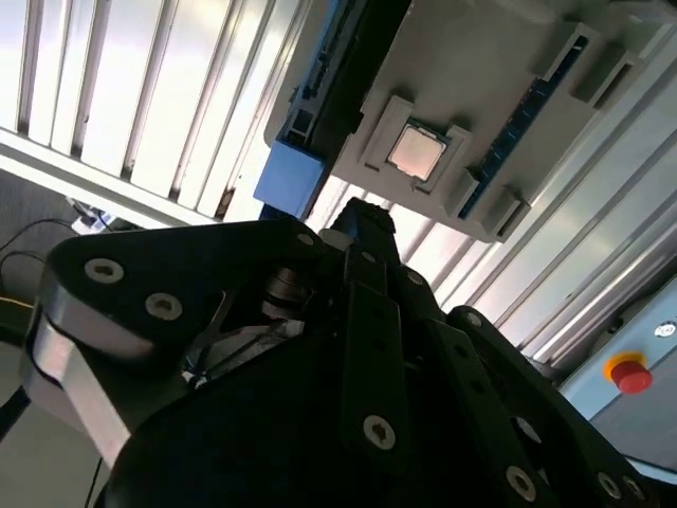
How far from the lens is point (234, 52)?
0.942 ft

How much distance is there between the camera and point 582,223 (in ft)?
1.14

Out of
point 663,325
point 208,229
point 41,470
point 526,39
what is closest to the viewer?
point 208,229

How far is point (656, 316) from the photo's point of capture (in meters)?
0.35

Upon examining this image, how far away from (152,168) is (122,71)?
7.3 centimetres

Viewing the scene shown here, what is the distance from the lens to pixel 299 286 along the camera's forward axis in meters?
0.11

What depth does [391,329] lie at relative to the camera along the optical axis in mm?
91

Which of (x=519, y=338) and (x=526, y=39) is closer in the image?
(x=526, y=39)

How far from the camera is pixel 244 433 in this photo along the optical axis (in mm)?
63

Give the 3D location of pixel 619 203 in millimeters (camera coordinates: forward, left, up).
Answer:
(338, -230, 39)

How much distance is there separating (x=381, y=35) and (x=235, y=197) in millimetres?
229

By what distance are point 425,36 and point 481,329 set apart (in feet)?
0.73

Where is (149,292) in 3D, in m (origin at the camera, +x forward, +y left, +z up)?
(0.074, 0.033, -0.007)

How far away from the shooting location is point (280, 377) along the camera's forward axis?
7.5cm

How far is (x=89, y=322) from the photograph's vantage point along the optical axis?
0.220 ft

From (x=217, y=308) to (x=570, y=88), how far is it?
293 millimetres

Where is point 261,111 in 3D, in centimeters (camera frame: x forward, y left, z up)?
(30.8, 5.5, 10.3)

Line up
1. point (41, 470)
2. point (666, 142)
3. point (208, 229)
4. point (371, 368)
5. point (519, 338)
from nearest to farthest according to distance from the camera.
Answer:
point (371, 368)
point (208, 229)
point (666, 142)
point (519, 338)
point (41, 470)

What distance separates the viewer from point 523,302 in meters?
0.39

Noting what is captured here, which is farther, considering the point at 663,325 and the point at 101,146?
the point at 663,325

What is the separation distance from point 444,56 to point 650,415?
412 mm

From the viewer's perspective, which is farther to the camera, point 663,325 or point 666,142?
point 663,325

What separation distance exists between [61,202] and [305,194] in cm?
138.6
